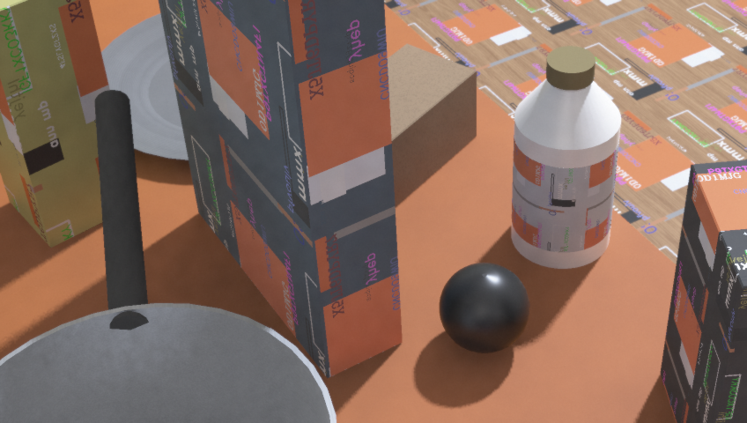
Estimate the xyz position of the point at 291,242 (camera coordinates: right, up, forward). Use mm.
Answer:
(-49, -19, 743)

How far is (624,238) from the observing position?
0.87 metres

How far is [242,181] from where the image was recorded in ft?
2.57

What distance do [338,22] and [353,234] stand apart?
0.470 ft

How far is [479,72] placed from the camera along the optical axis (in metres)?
2.44

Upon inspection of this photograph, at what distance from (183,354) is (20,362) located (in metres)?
0.09

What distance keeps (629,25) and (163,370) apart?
1.99 m

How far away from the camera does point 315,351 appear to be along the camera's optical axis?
78.3cm

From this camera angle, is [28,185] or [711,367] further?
[28,185]

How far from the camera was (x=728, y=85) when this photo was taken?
236.3 centimetres

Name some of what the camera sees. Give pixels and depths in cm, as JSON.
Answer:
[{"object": "bottle", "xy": [565, 165], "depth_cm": 79.0}]

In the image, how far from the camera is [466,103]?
93.0cm

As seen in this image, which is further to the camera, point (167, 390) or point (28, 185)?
point (28, 185)

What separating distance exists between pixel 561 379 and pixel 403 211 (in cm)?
18.9

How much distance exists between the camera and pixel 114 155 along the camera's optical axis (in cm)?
74.7

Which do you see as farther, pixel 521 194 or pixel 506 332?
pixel 521 194

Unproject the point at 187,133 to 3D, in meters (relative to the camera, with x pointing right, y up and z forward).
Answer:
(-0.127, 0.053, 0.855)

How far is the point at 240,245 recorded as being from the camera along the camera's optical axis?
84.5cm
